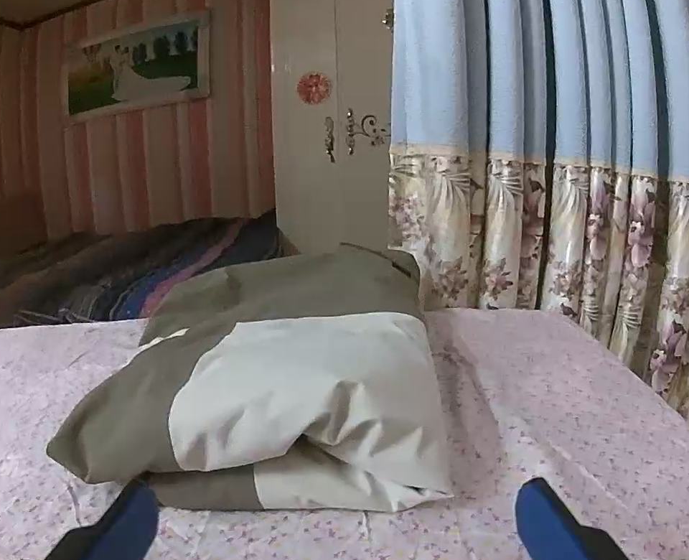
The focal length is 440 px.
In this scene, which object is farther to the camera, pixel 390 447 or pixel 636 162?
pixel 636 162

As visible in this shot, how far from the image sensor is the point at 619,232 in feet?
1.98

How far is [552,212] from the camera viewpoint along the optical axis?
628mm

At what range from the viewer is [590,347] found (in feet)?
1.66

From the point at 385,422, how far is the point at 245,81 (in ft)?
10.78

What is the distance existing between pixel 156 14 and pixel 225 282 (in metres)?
3.47

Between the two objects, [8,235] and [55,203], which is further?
[55,203]

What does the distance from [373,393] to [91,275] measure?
188.7cm

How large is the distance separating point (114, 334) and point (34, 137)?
11.950ft

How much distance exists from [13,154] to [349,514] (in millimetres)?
4058

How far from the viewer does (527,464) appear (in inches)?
11.60

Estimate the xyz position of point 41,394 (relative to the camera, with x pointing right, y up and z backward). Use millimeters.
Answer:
(-354, -119, -416)

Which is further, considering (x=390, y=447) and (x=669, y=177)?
(x=669, y=177)

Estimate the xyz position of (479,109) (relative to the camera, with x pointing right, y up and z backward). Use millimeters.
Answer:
(190, 250, -584)

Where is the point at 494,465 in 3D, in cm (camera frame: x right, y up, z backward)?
(11.5, -13.6, -29.9)

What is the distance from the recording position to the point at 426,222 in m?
0.66

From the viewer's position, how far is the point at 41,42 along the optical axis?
9.204ft

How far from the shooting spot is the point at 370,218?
2.72m

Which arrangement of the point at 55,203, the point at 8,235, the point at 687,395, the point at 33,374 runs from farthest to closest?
the point at 55,203, the point at 8,235, the point at 687,395, the point at 33,374

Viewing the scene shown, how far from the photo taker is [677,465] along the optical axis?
0.27 meters

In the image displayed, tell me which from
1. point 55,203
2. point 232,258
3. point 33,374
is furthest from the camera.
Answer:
point 55,203

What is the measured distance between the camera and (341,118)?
257.8cm

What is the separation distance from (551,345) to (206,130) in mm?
3153
